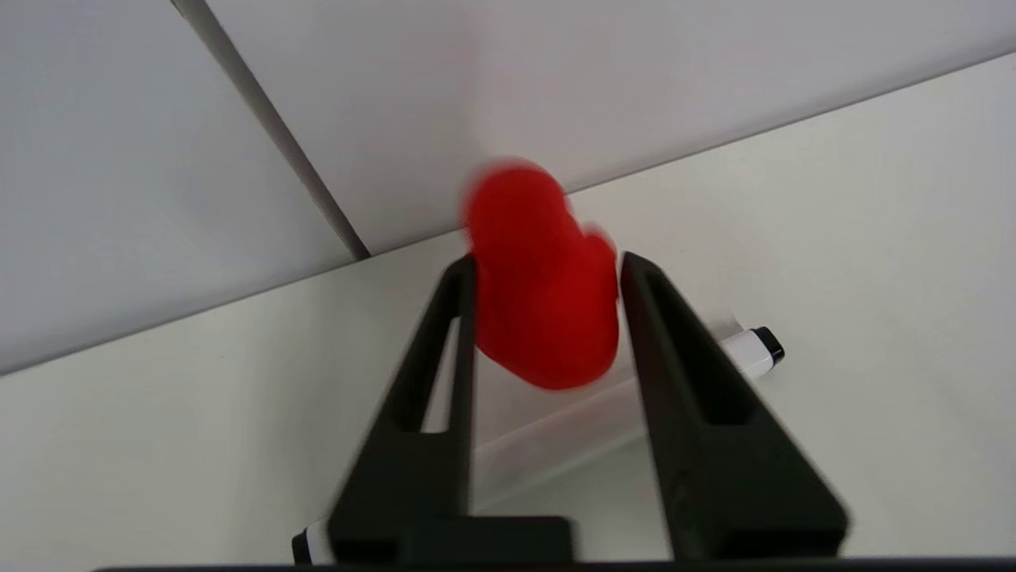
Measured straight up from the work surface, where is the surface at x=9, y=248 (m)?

0.054 m

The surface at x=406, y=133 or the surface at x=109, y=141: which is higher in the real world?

The surface at x=109, y=141

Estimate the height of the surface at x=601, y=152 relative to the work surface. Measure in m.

0.016 m

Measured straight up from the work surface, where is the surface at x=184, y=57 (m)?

0.096 m

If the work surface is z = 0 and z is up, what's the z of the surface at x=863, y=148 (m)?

0.000 m

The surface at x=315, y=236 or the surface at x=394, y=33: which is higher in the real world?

The surface at x=394, y=33

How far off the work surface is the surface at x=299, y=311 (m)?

0.000 m

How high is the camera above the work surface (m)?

0.170 m

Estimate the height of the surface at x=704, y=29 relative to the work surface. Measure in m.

0.059 m

